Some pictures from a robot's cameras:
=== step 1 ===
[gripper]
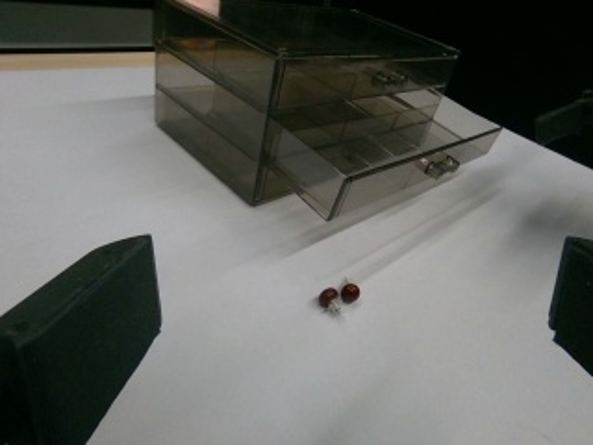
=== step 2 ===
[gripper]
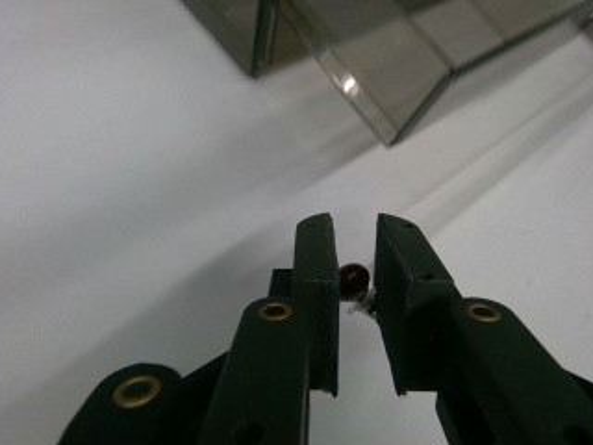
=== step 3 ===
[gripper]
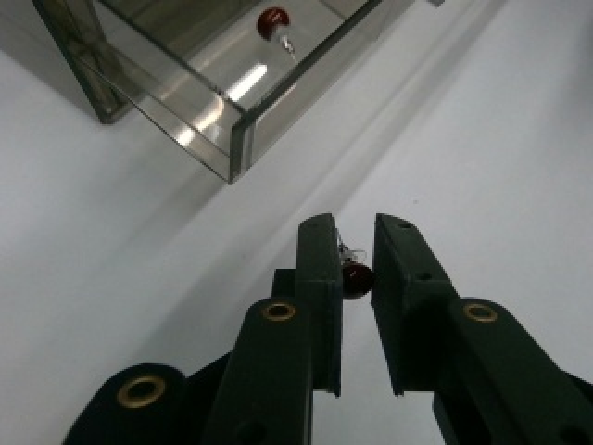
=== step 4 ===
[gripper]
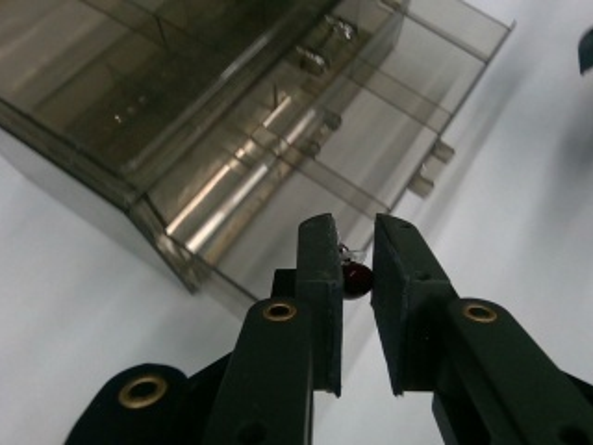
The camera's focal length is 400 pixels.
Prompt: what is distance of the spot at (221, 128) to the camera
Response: 15.0 cm

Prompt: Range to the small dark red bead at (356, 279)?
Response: 9.5 cm

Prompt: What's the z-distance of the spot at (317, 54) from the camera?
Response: 17.6 cm

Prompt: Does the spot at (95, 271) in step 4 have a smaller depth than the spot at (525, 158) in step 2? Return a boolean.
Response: False

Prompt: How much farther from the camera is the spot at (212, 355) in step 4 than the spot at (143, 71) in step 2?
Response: 5.5 cm

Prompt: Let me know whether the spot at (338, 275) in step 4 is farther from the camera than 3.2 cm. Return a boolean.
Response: True

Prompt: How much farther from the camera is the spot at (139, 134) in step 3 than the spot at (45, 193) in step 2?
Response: 3.2 cm

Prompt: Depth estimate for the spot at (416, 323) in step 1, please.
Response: 23.6 cm

